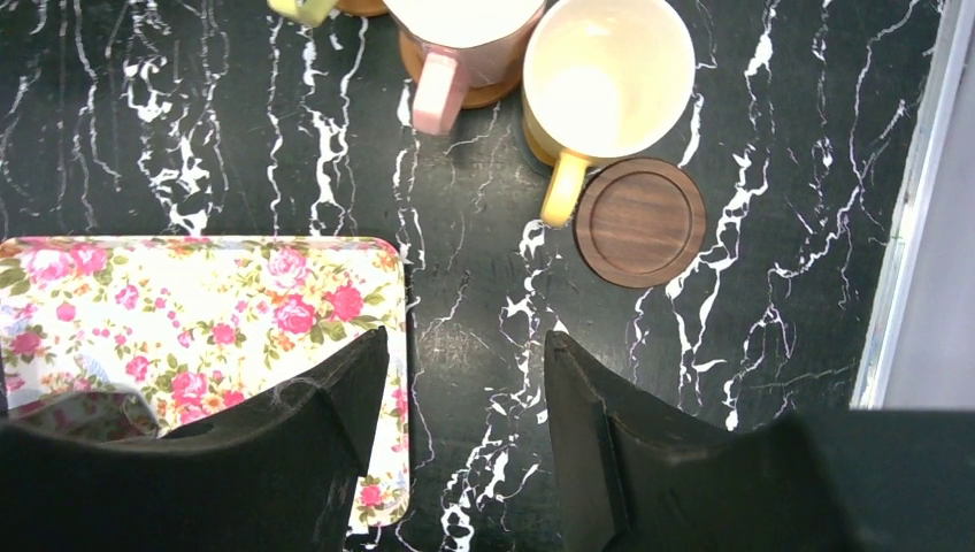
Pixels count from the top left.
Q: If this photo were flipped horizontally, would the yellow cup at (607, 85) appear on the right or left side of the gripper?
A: left
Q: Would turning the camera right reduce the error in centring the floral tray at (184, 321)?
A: no
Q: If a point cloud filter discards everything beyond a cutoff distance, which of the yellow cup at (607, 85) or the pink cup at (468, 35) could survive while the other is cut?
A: the pink cup
